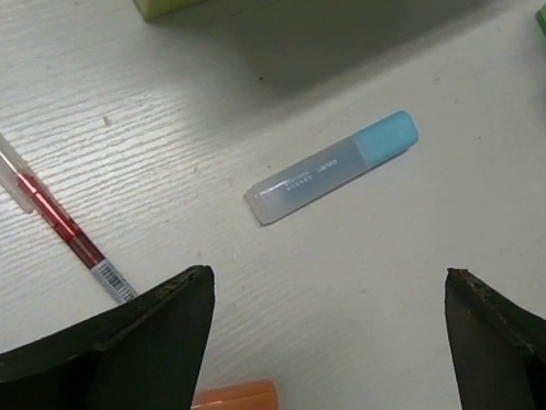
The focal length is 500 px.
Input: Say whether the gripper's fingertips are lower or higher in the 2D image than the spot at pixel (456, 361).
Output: The gripper's fingertips are higher in the 2D image.
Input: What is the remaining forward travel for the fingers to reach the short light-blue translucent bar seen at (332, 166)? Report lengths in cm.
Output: Around 13.2 centimeters forward.
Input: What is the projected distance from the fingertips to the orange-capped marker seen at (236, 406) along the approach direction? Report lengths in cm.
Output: 0.9 centimeters in the pointing direction.
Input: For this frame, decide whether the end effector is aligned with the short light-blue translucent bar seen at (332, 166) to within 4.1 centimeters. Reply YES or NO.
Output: NO.
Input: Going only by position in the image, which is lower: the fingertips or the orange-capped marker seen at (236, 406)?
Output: The orange-capped marker seen at (236, 406) is lower in the image.
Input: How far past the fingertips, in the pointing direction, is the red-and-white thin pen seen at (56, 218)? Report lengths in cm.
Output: Around 7.2 centimeters to go.
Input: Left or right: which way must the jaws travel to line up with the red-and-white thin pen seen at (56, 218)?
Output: It's left for the red-and-white thin pen seen at (56, 218).
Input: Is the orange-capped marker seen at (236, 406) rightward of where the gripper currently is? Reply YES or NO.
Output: NO.
